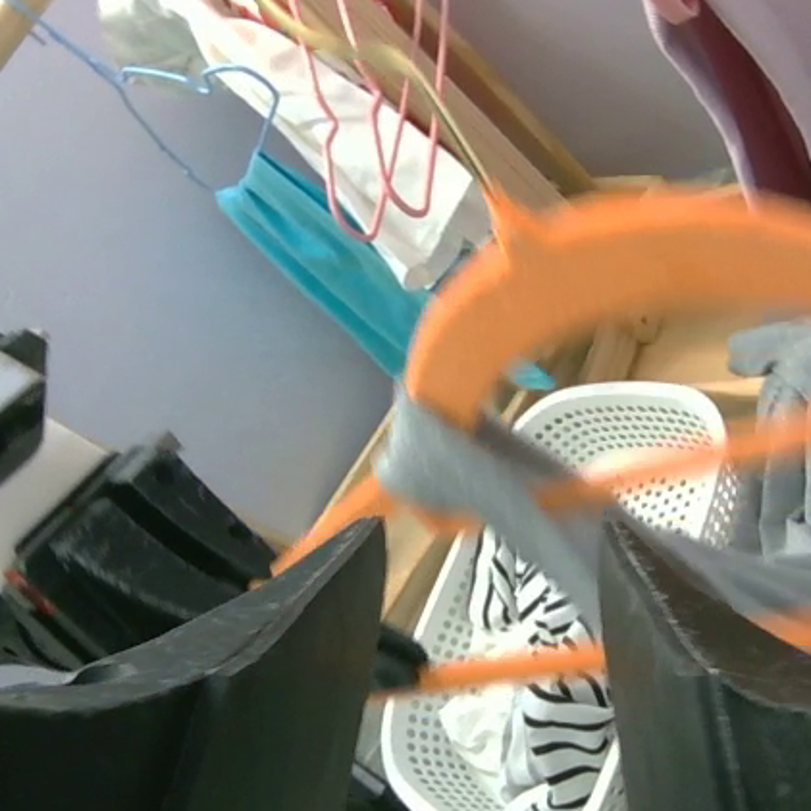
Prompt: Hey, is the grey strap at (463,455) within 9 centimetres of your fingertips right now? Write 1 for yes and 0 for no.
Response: 1

